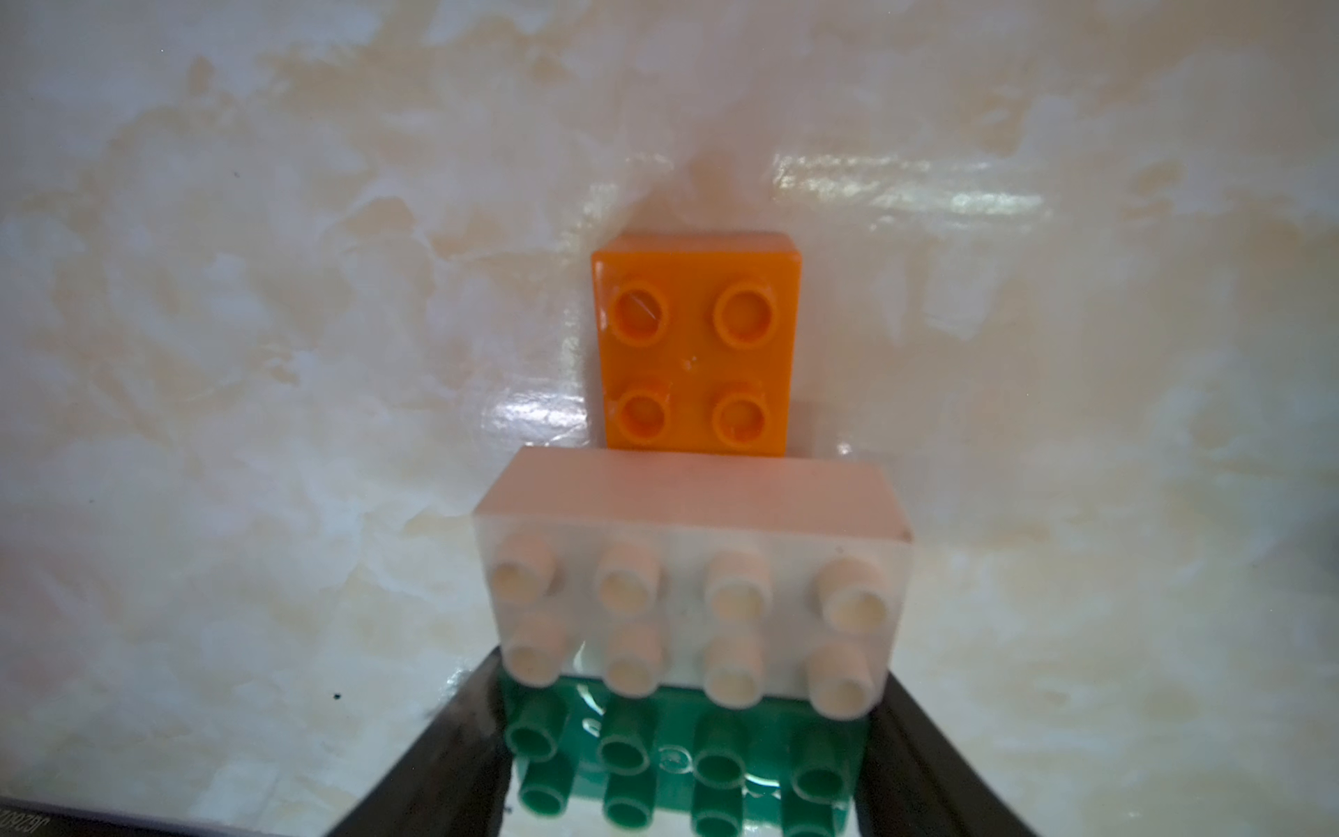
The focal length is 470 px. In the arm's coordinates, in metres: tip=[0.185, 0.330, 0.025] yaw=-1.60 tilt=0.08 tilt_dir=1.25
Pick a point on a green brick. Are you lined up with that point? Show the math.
Green brick: pixel (774, 759)
Where the gripper would land: (672, 675)
Offset right in the picture ≈ 0.018 m
Offset up in the picture ≈ 0.008 m (measured parallel to the ground, though from here the point appears below the landing spot)
Picture right, in the arm's axes = (cos(yaw), sin(yaw)) = (cos(-1.60), sin(-1.60)) = (-0.029, -1.000)
Picture up, in the arm's axes = (-sin(yaw), cos(yaw)) = (1.000, -0.029)
Move = offset right × picture right + offset up × picture up = 0.018 × (-0.029, -1.000) + 0.008 × (1.000, -0.029) = (0.007, -0.018) m
Goal = tip + move = (0.185, 0.330) + (0.007, -0.018) = (0.192, 0.312) m
Length of the move = √(0.007² + (-0.018)²) = 0.019 m
Lined up (within 0.02 m)? 0.019 < 0.02, so yes
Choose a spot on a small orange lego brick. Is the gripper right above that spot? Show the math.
Small orange lego brick: pixel (694, 298)
Where the gripper would land: (672, 675)
Offset right in the picture ≈ 0.003 m
Offset up in the picture ≈ 0.070 m
Picture right, in the arm's axes = (cos(yaw), sin(yaw)) = (cos(-1.60), sin(-1.60)) = (-0.029, -1.000)
Picture up, in the arm's axes = (-sin(yaw), cos(yaw)) = (1.000, -0.029)
Move = offset right × picture right + offset up × picture up = 0.003 × (-0.029, -1.000) + 0.070 × (1.000, -0.029) = (0.070, -0.005) m
Goal = tip + move = (0.185, 0.330) + (0.070, -0.005) = (0.255, 0.325) m
Length of the move = √(0.070² + (-0.005)²) = 0.070 m
Lined up (within 0.02 m)? 0.070 ≥ 0.02, so no
